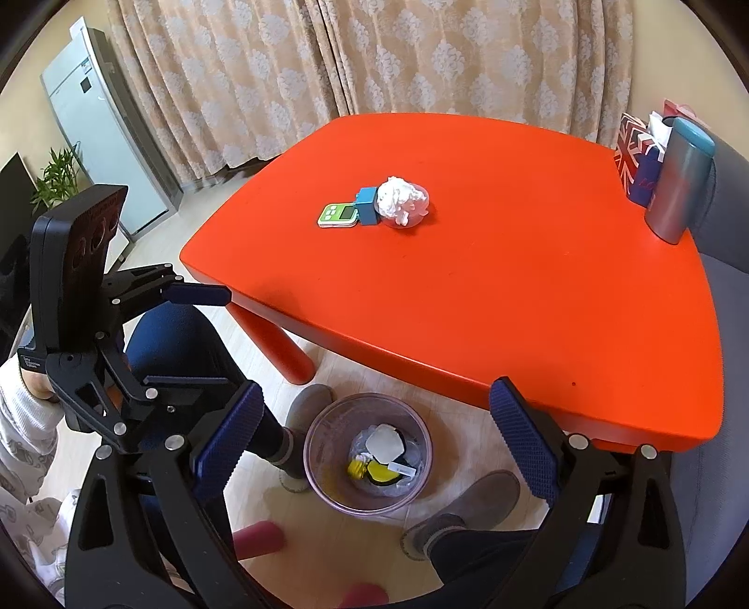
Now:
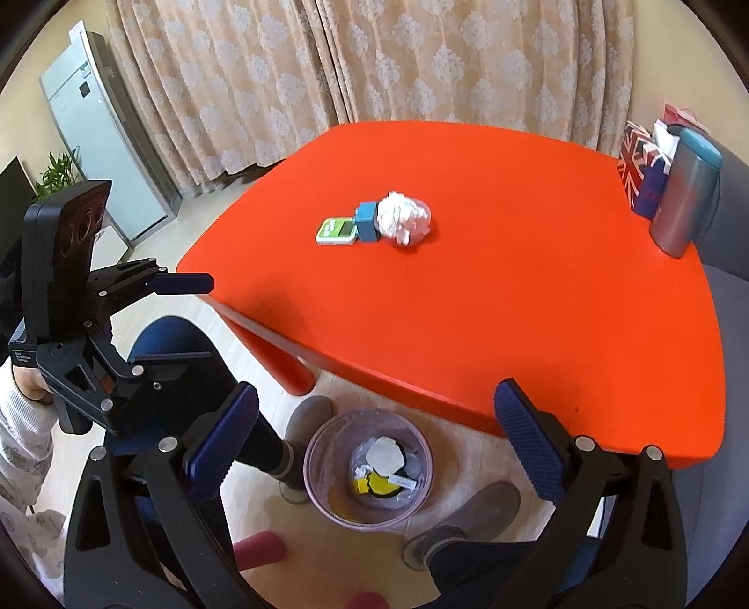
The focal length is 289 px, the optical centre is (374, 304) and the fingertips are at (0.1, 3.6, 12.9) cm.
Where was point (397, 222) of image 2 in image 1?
[396, 203]
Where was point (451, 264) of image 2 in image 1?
[450, 246]
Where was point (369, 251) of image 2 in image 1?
[370, 233]
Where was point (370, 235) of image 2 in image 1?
[370, 217]
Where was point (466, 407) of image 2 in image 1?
[467, 380]
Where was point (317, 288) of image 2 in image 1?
[318, 269]
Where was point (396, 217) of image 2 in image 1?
[395, 199]
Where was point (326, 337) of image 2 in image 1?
[327, 315]
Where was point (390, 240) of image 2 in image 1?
[390, 221]
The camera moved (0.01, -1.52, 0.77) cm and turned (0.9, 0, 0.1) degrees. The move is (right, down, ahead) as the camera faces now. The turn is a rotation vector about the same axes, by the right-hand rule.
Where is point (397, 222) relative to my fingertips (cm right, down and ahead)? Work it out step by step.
Match in image 1: (396, 203)
Lens distortion: too large to triangulate
Depth by eye ≈ 25.5 cm
Right of the camera ≈ 2.1 cm
Down from the camera ≈ -7.4 cm
From the fingertips = (right, down, depth) − fingertips = (2.1, -7.4, 25.5) − (0.1, 3.6, 12.9) = (2.0, -11.0, 12.6) cm
Between the fingers? no
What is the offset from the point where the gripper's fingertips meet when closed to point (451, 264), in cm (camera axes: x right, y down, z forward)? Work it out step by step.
Match in image 1: (450, 246)
Lens distortion: too large to triangulate
Depth by eye ≈ 26.6 cm
Right of the camera ≈ 7.4 cm
Down from the camera ≈ -3.7 cm
From the fingertips = (right, down, depth) − fingertips = (7.4, -3.7, 26.6) − (0.1, 3.6, 12.9) = (7.3, -7.3, 13.7) cm
Between the fingers? no
